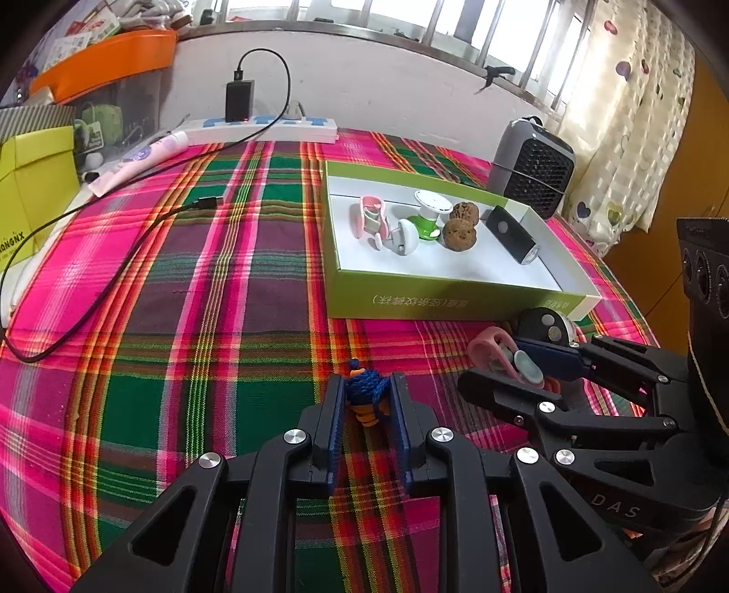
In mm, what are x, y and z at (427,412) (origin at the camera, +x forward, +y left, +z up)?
(93, -22, -36)

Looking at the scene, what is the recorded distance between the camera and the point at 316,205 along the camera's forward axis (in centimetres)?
23.0

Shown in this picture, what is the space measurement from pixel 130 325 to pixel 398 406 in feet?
0.50

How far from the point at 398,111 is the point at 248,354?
0.58m

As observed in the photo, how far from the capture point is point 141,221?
174mm

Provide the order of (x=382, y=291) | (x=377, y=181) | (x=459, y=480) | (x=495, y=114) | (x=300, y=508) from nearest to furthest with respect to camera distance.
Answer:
(x=459, y=480), (x=300, y=508), (x=382, y=291), (x=377, y=181), (x=495, y=114)

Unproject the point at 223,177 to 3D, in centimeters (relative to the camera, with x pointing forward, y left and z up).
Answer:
(24.0, 14.5, 13.6)

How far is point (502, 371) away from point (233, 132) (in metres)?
0.42

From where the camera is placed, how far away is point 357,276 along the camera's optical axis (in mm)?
130

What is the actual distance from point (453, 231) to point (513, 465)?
188 millimetres

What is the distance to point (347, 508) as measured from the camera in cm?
9.4

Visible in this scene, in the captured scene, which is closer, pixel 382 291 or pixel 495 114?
pixel 382 291

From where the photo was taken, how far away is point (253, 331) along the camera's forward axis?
0.14 meters

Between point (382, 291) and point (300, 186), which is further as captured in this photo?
point (300, 186)

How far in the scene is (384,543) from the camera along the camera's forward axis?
8.6 centimetres

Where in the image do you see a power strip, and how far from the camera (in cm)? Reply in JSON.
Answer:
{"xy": [260, 122], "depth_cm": 31.9}

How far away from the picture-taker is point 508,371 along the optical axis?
135 millimetres

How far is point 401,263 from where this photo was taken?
0.20m
